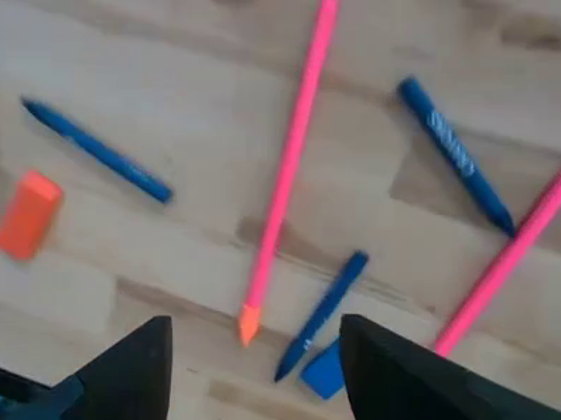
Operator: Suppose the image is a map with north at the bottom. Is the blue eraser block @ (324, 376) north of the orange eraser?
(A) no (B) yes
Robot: (B)
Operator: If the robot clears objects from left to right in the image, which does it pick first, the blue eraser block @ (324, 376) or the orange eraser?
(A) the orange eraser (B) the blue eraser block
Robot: (A)
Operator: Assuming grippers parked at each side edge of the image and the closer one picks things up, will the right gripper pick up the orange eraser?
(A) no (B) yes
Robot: (A)
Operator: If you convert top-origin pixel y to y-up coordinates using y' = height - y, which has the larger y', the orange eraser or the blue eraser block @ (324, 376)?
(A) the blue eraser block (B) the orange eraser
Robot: (B)
